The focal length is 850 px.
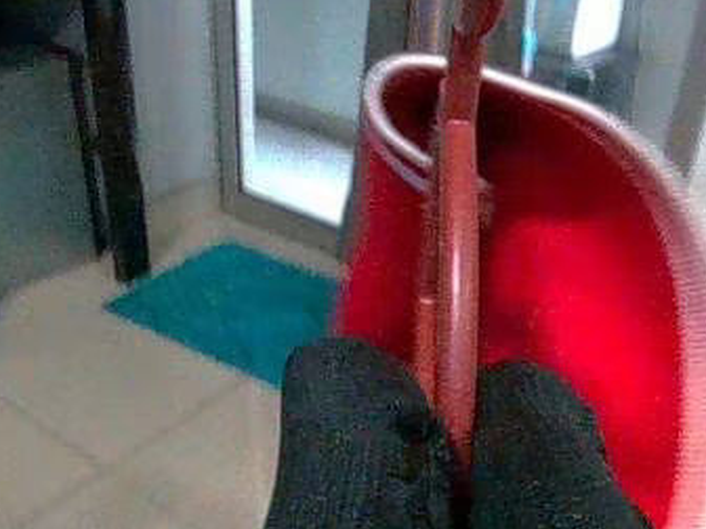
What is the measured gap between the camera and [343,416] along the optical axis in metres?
0.075

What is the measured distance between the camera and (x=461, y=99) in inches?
4.16

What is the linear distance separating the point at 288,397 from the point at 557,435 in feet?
0.086

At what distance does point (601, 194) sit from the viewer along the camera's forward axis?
13.9 centimetres

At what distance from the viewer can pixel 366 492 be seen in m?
0.067

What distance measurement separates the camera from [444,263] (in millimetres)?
95

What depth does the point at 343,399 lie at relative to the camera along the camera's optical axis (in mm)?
78

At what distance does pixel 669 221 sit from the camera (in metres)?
0.132

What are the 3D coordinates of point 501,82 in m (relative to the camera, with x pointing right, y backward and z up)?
(0.025, -0.146, 0.031)

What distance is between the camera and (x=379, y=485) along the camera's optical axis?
0.067 meters

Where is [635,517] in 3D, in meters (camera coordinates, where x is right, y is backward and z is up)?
(0.023, -0.067, -0.021)

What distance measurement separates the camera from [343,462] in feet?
0.228

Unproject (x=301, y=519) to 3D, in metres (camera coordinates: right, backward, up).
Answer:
(-0.004, -0.065, -0.020)
